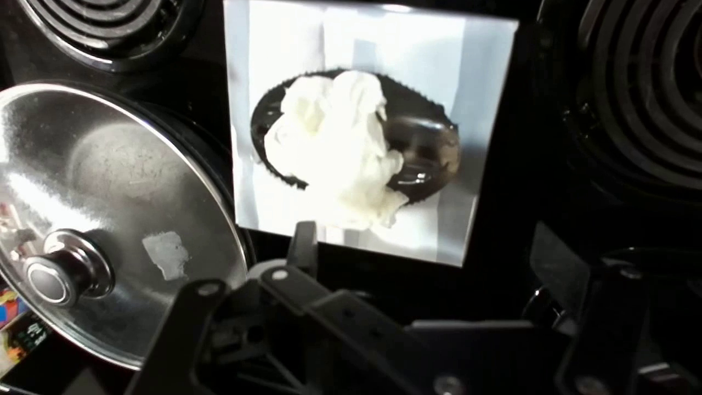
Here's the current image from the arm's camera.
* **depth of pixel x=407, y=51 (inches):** 6.0
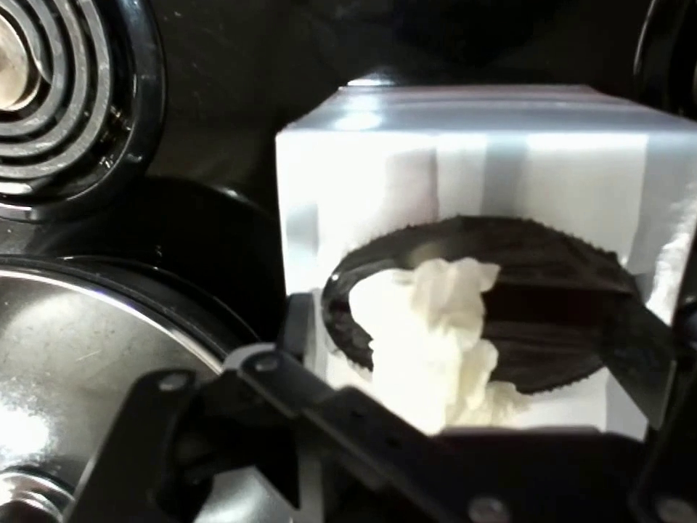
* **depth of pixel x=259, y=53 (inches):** 10.8
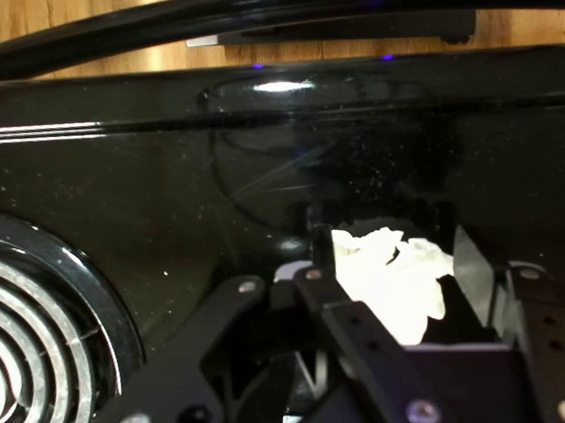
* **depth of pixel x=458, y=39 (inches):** 40.9
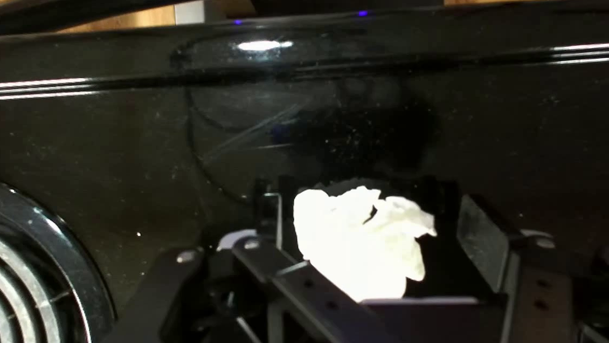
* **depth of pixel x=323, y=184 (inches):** 7.7
